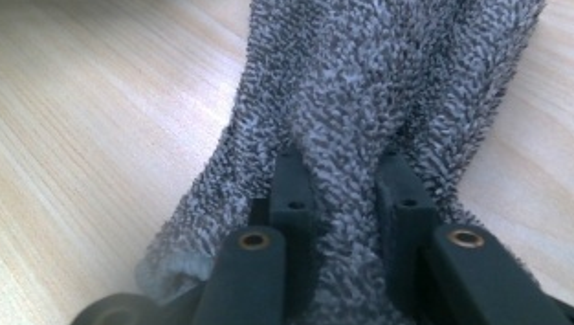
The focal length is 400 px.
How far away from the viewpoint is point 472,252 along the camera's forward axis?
6.5cm

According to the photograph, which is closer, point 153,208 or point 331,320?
point 331,320

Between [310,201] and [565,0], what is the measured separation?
13.4 cm

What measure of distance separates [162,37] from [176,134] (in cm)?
4.6

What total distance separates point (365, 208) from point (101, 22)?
0.14 m

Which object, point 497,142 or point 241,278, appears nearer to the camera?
point 241,278

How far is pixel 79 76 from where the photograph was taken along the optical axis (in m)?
0.15

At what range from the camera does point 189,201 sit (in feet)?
0.32

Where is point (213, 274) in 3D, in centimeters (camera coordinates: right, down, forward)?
(-1.1, 1.7, 6.3)

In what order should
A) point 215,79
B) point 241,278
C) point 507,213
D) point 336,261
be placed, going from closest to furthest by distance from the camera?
point 241,278
point 336,261
point 507,213
point 215,79

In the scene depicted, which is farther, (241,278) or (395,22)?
(395,22)

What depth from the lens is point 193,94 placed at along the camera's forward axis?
14.5 cm

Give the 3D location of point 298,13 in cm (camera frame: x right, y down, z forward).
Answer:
(0.3, -4.5, 11.9)

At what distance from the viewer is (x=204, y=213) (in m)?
0.09

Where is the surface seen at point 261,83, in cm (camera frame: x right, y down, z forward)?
(-0.7, -2.2, 11.0)

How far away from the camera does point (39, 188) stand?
0.449 ft

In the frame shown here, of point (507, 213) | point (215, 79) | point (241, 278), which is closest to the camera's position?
point (241, 278)

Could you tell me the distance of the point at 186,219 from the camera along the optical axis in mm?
93

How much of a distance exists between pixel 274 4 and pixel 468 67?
0.06 metres

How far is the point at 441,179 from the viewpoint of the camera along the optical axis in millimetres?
93

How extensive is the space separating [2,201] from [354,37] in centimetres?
12.6

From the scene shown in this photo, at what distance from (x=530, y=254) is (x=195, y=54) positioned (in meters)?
0.13

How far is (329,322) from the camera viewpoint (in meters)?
0.08
